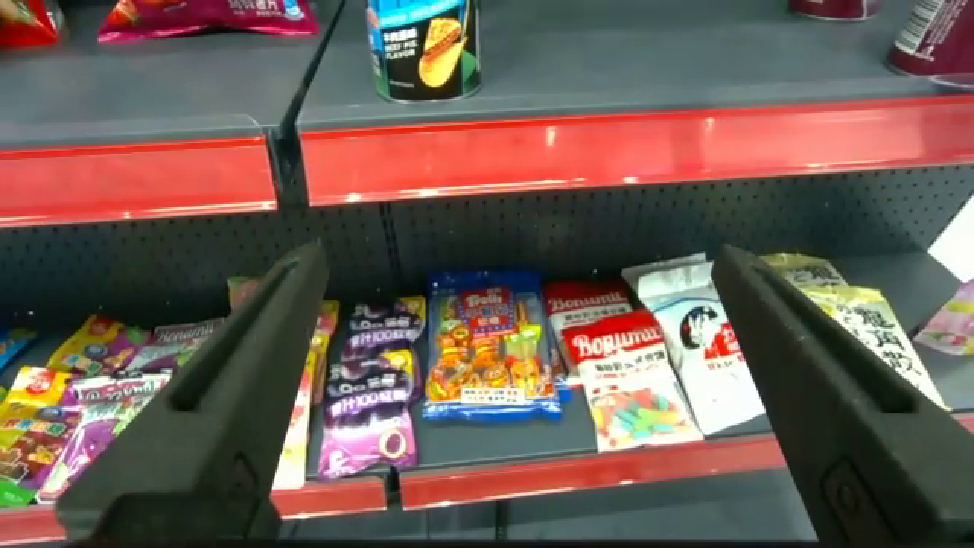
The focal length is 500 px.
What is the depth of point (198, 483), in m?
0.066
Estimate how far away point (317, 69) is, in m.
0.333
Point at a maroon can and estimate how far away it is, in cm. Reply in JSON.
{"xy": [932, 52], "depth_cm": 30.6}
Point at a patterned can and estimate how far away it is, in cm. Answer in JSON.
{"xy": [423, 31], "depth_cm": 26.4}
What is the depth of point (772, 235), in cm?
77.7
